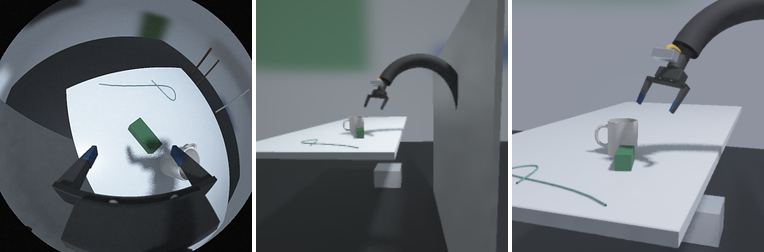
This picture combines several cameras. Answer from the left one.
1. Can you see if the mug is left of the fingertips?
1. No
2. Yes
1
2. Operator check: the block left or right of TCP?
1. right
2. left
1
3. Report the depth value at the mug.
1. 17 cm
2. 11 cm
1
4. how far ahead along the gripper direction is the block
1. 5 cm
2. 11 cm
2
